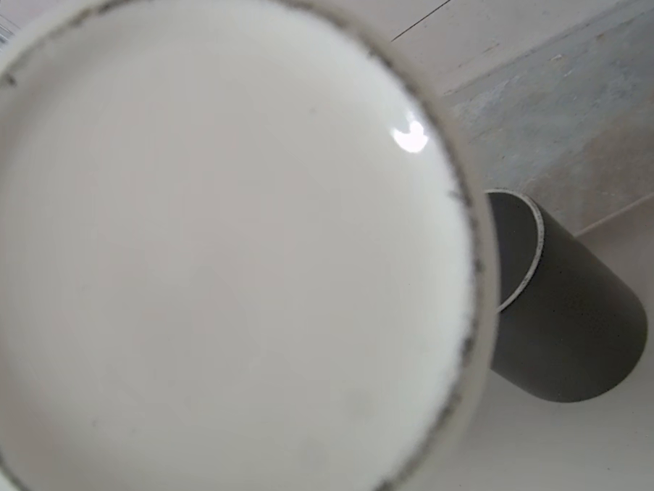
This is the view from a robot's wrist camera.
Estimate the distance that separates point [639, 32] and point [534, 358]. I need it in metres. 0.258
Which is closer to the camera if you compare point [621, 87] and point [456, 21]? point [621, 87]
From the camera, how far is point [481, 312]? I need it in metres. 0.068
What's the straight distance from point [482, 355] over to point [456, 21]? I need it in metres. 0.488
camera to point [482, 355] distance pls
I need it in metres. 0.069
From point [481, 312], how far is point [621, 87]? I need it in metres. 0.390
